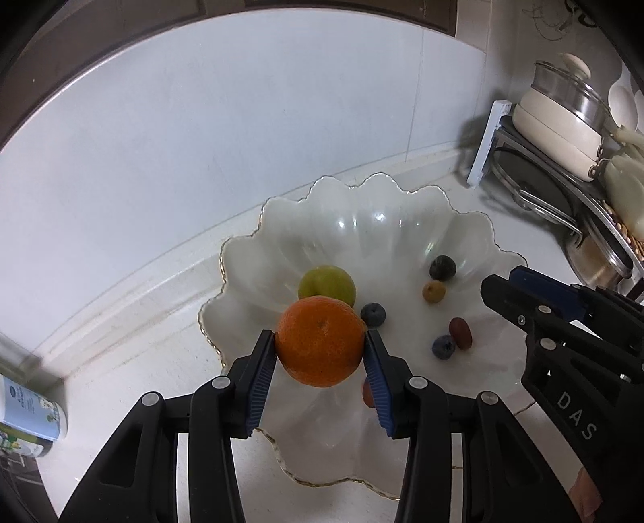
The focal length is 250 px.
[request] Quick one: depth of the spot at pixel 349,62? Reply in plain English.
[reply] The camera depth at the spot at pixel 349,62 is 16.3 cm.
[request] Has the spot at pixel 505,389 got more than 5.9 cm of space between it and the camera? Return a boolean.
[reply] true
[request] Which is farther away in this picture, the spot at pixel 311,335 or the spot at pixel 372,324? Reply in plain English.
[reply] When the spot at pixel 311,335 and the spot at pixel 372,324 are compared by camera distance, the farther is the spot at pixel 372,324.
